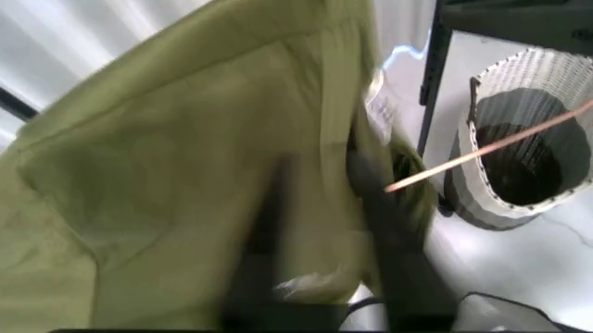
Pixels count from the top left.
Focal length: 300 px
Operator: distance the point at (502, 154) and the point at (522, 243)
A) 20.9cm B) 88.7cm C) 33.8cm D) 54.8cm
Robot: C)
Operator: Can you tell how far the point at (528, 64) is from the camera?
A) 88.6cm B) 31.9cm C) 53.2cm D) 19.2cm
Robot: A)
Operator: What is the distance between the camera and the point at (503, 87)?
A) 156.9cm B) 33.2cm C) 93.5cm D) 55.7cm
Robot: C)
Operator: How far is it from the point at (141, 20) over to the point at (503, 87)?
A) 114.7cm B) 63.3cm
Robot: A)
